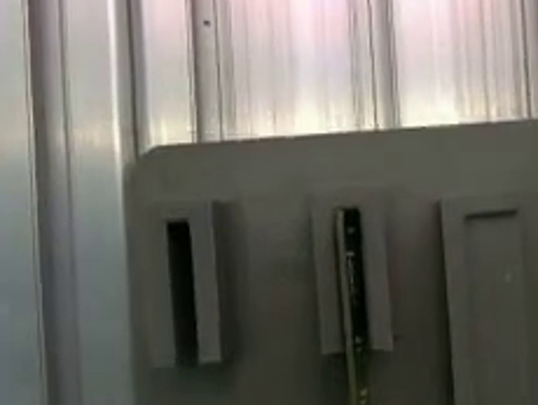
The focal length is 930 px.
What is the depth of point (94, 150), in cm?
22.8
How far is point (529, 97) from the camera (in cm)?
22.8
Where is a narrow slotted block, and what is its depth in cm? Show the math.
Position in the image: (480, 225)
Opposite edges: (450, 327), (527, 322)
Apparent span = √((527 − 450)² + (327 − 322)²) = 77 px
Physical span ≈ 1.8 cm
Distance = focal length × physical span ÷ apparent span = 930 × 1.8 ÷ 77 = 21.7 cm
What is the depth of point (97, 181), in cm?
22.7
